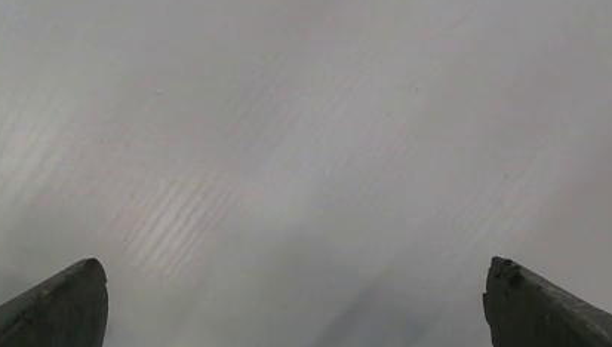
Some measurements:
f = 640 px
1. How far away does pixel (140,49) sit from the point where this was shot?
272 mm
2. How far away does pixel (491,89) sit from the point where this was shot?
307 mm
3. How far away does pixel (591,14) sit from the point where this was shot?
301 mm
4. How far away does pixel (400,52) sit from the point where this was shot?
292 mm
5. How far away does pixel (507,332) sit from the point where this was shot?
132 mm
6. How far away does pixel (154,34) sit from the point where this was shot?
270 mm
